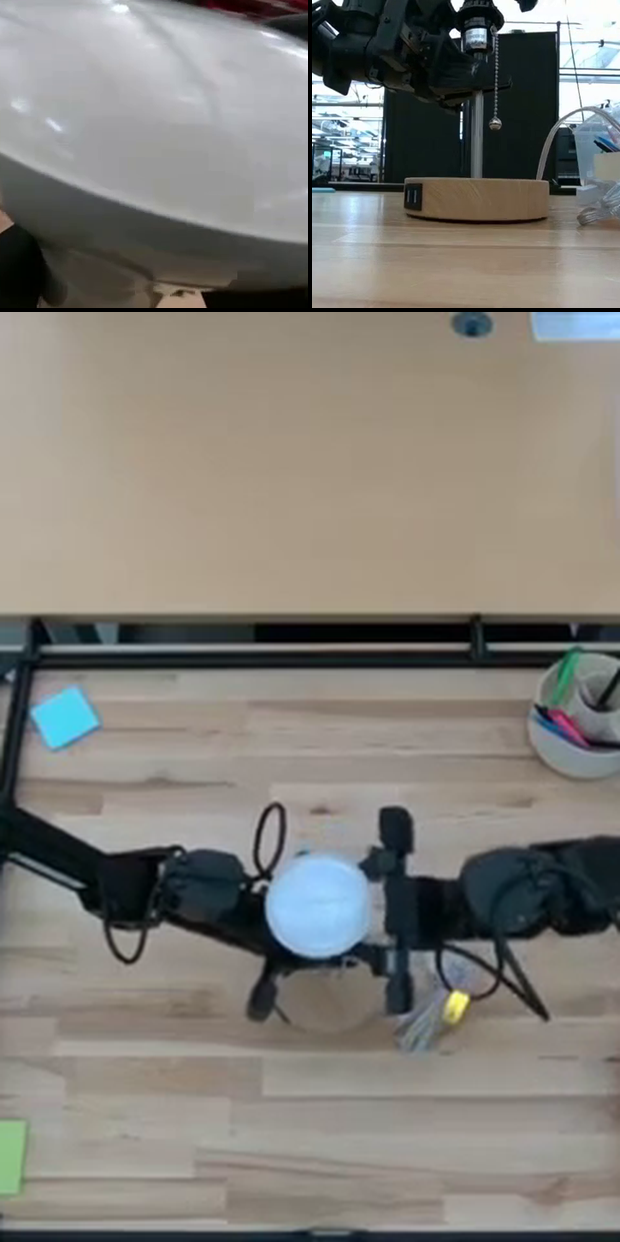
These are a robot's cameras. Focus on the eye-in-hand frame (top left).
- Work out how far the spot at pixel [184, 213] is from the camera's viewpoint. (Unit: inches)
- About 2.2 in.
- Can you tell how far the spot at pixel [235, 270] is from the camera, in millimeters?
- Looks like 60 mm.
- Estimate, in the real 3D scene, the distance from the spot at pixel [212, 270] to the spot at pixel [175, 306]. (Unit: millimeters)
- ~400 mm
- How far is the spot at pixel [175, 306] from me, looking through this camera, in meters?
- I'd say 0.423 m.
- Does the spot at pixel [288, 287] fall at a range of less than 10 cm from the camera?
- yes
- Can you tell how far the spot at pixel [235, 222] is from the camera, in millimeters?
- 57 mm, roughly.
